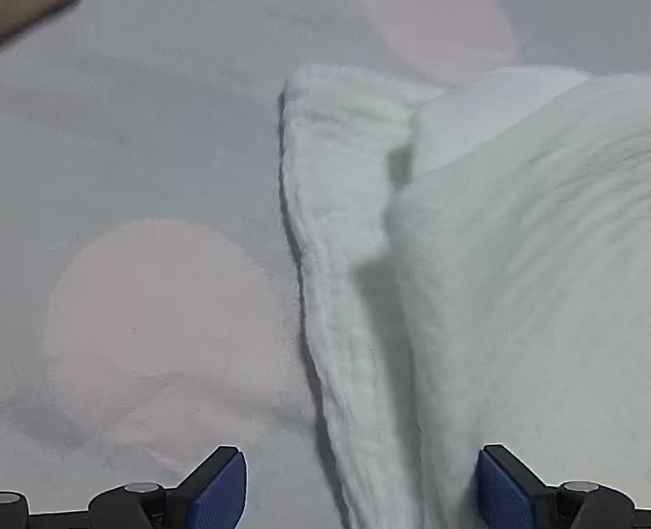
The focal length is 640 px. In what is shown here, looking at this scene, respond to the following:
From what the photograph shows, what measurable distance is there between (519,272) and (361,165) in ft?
0.196

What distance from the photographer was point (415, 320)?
0.498 feet

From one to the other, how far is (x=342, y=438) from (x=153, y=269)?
0.223ft

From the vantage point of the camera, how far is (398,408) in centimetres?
15.3

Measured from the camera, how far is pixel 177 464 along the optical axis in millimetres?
148

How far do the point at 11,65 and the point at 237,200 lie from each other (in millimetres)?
88

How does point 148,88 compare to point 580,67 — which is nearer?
point 148,88

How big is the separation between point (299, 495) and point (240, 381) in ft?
0.109

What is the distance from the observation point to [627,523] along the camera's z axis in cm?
7.7

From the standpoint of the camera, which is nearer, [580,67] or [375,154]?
[375,154]

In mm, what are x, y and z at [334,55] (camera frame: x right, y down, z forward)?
(2, -72, 208)

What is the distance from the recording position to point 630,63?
26.0 cm

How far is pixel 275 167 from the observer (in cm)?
18.7

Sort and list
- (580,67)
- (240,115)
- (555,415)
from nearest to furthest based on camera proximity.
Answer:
(555,415), (240,115), (580,67)

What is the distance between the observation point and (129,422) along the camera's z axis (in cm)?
14.9

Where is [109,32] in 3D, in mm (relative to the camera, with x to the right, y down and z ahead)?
(-72, -77, 189)

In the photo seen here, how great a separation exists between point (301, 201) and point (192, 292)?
0.042 meters

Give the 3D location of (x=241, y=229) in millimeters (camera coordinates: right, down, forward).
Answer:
(-24, -10, 177)

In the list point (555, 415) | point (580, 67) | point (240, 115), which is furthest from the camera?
point (580, 67)

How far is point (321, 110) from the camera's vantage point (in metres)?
0.196

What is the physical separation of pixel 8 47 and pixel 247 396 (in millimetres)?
136

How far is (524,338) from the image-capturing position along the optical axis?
0.157m
